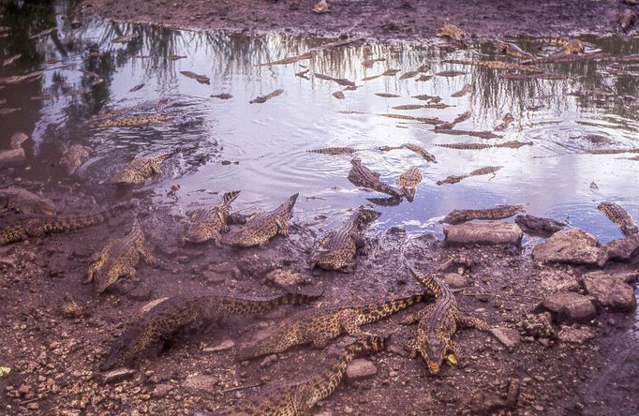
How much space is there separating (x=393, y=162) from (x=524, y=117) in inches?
99.2

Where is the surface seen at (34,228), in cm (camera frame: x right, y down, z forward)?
(-285, 20, 659)

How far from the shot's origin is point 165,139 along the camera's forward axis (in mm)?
9016

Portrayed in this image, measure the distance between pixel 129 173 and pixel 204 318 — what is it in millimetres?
3102

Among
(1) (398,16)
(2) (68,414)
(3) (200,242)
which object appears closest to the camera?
(2) (68,414)

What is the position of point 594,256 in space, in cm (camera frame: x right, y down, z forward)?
(237, 42, 569)

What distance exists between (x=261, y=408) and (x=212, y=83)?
8.35 m

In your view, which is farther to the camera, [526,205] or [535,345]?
[526,205]

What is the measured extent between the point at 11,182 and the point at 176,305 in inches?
157

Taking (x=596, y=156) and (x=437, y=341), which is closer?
(x=437, y=341)

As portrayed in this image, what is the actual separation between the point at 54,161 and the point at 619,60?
32.9 ft

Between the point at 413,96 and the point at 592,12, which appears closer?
the point at 413,96

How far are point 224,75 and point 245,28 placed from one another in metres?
3.85

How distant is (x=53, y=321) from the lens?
5176 mm

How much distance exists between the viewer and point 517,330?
193 inches

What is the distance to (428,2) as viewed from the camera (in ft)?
53.6

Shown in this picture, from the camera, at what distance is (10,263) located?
606 cm

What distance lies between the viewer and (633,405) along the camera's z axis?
4117 mm

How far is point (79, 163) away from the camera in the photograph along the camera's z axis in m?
8.06

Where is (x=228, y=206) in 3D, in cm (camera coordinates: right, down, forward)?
(-96, -1, 691)

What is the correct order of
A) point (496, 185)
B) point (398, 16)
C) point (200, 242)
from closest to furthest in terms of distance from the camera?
point (200, 242)
point (496, 185)
point (398, 16)

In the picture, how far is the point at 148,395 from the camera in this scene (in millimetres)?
4328

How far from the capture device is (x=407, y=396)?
4.27 meters
